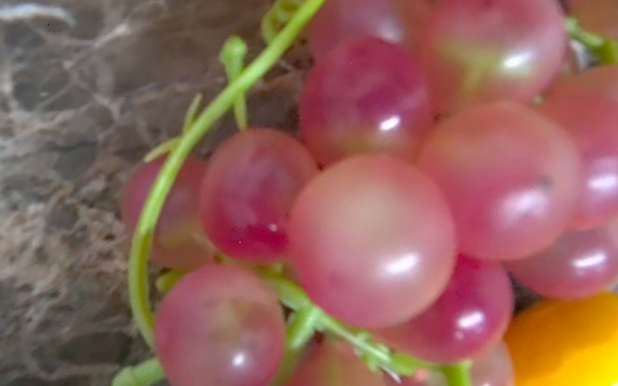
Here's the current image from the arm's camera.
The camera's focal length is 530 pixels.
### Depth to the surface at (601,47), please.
Measured from the camera, the surface at (601,47) is 0.105m away.

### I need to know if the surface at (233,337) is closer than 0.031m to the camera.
no

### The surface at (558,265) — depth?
Along the camera's viewing axis, the surface at (558,265) is 0.092m out.

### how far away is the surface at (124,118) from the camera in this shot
The image puts the surface at (124,118) at a depth of 0.094m.

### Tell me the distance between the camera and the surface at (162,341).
The surface at (162,341) is at a depth of 0.070m.

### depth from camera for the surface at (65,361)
Measured from the camera, the surface at (65,361) is 0.091m away.

